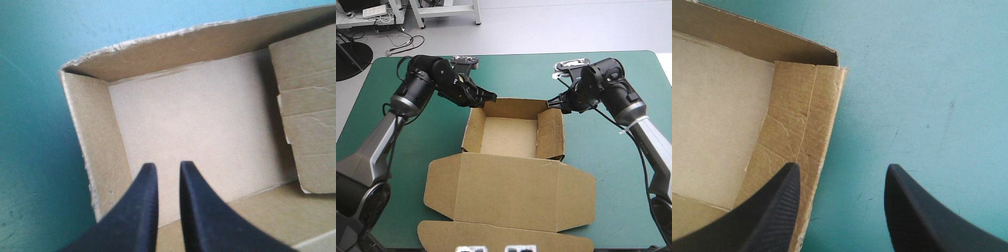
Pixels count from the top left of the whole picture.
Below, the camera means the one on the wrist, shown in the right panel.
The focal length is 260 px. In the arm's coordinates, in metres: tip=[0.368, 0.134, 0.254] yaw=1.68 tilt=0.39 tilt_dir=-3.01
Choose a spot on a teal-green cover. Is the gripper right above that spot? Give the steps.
Teal-green cover: at (924, 79)
Where the gripper would land: (840, 146)
Gap right in the picture ≈ 0.095 m
Gap up in the picture ≈ 0.080 m
Picture right, in the arm's axes = (cos(yaw), sin(yaw)) = (cos(1.68), sin(1.68)) = (-0.109, 0.994)
Picture up, in the arm's axes = (-sin(yaw), cos(yaw)) = (-0.994, -0.109)
Move = gap right × picture right + gap up × picture up = 0.095 × (-0.109, 0.994) + 0.080 × (-0.994, -0.109) = (-0.090, 0.086) m
Target = tip + move = (0.368, 0.134) + (-0.090, 0.086) = (0.278, 0.220) m
Length of the move = √((-0.090)² + 0.086²) = 0.124 m
Lined up (within 0.02 m)? 0.124 ≥ 0.02, so no
